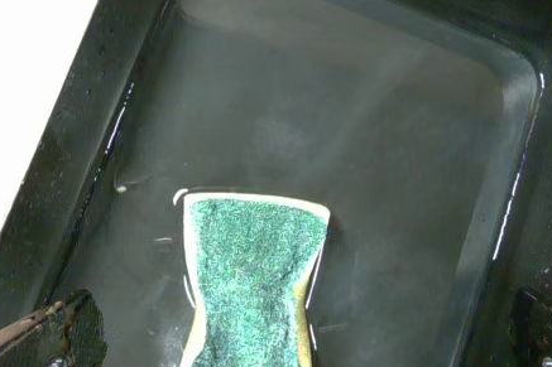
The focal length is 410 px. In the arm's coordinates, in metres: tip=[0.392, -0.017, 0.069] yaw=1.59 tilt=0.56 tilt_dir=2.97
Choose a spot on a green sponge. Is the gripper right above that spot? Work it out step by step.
Green sponge: at (253, 233)
Where the gripper would land: (285, 275)
Offset right in the picture: about -0.012 m
Offset up in the picture: about 0.014 m
Picture right, in the arm's axes = (cos(yaw), sin(yaw)) = (cos(1.59), sin(1.59)) = (-0.019, 1.000)
Picture up, in the arm's axes = (-sin(yaw), cos(yaw)) = (-1.000, -0.019)
Move = offset right * picture right + offset up * picture up = -0.012 * (-0.019, 1.000) + 0.014 * (-1.000, -0.019) = (-0.014, -0.012) m
Target = tip + move = (0.392, -0.017) + (-0.014, -0.012) = (0.378, -0.029) m
Distance to move = sqrt((-0.014)^2 + (-0.012)^2) = 0.018 m
Lined up (within 0.02 m)? 0.018 < 0.02, so yes
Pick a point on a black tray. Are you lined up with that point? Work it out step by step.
Black tray: at (377, 78)
Where the gripper would land: (285, 275)
Offset right in the picture: about 0.041 m
Offset up in the picture: about 0.081 m
Picture right, in the arm's axes = (cos(yaw), sin(yaw)) = (cos(1.59), sin(1.59)) = (-0.019, 1.000)
Picture up, in the arm's axes = (-sin(yaw), cos(yaw)) = (-1.000, -0.019)
Move = offset right * picture right + offset up * picture up = 0.041 * (-0.019, 1.000) + 0.081 * (-1.000, -0.019) = (-0.082, 0.039) m
Target = tip + move = (0.392, -0.017) + (-0.082, 0.039) = (0.310, 0.022) m
Distance to move = sqrt((-0.082)^2 + 0.039^2) = 0.091 m
Lined up (within 0.02 m)? 0.091 >= 0.02, so no
